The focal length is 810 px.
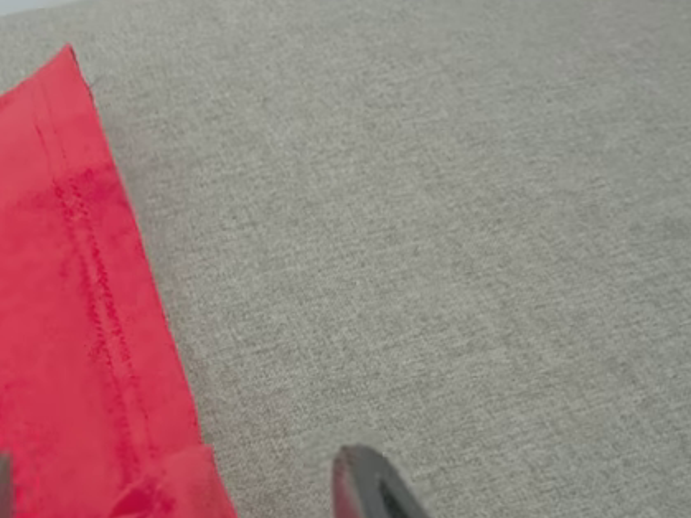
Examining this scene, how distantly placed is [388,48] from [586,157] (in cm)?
8.4

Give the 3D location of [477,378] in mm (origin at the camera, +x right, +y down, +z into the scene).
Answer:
(32, 29, 202)

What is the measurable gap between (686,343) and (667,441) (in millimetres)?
31

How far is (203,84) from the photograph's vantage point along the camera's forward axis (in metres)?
0.294

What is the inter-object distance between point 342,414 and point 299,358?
2.0 cm

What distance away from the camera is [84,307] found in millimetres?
210

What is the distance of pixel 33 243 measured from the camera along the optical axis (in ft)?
0.740

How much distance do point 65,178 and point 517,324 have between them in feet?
0.435

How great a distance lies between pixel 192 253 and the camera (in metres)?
0.228

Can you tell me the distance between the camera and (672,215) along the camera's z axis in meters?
0.250

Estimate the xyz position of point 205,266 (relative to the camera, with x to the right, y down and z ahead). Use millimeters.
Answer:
(-38, 1, 224)

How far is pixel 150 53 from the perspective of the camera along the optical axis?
31.5 cm

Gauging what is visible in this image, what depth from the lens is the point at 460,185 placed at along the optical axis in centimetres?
25.4

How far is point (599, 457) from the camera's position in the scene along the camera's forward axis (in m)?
0.188

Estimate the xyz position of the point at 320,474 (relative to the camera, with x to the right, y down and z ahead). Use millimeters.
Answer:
(-5, 48, 179)

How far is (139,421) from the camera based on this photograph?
186mm
